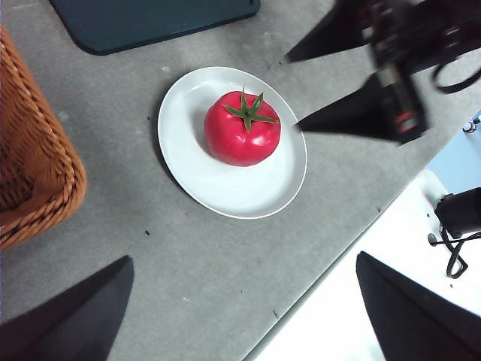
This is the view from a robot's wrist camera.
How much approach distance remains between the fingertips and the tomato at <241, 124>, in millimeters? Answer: 241 mm
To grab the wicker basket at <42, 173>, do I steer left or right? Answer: left
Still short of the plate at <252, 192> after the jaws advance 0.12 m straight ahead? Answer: yes
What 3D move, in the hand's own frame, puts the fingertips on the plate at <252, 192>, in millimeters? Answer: 7 mm right, then 80 mm down, then 262 mm forward
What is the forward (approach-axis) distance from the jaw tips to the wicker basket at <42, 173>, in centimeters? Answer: 15 cm
